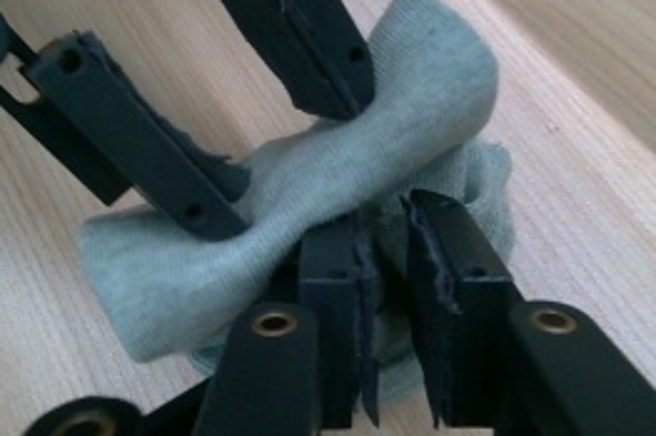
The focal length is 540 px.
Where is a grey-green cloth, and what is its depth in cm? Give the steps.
Position in the image: (175, 282)
Edges: (135, 358), (495, 93)
Span in pixels = √((495 - 135)² + (358 - 93)²) = 447 px
True span ≈ 6.7 cm
Depth = focal length · true span / span in pixels = 540 · 6.7 / 447 = 8.1 cm
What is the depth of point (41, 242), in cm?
13.2
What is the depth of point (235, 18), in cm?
9.9
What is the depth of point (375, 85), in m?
0.087
